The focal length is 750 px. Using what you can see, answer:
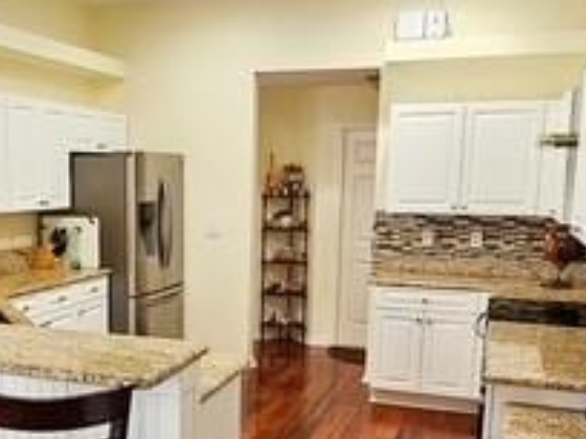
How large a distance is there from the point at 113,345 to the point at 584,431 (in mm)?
1504

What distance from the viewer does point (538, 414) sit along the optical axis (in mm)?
2556

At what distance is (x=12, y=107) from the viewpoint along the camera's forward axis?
464cm

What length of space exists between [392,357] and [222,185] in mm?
1918

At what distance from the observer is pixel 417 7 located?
18.6ft

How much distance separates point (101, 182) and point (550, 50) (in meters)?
3.06

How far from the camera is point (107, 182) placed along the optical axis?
5.31 meters

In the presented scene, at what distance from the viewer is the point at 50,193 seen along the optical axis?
509cm

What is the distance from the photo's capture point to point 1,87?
5.02 meters

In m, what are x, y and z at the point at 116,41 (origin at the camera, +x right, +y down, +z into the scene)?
(-1.48, -1.43, 6.19)

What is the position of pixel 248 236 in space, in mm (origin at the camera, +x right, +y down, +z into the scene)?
(-391, 157, 5960)

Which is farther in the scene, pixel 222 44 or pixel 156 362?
pixel 222 44

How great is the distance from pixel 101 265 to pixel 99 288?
24cm

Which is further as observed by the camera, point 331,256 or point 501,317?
point 331,256

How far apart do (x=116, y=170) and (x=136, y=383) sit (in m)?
3.49

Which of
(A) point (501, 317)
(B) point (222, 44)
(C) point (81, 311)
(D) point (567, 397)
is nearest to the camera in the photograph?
(D) point (567, 397)

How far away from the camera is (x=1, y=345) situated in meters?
2.27

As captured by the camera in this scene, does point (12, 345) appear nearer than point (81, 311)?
Yes

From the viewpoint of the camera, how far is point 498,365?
2.93 m

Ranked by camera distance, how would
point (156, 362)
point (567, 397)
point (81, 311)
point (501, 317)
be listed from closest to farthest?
point (156, 362)
point (567, 397)
point (501, 317)
point (81, 311)

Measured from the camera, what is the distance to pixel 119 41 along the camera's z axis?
619 centimetres

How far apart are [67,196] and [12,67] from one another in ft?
3.13

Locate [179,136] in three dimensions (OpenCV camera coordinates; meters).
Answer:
(-0.96, -0.65, 6.09)
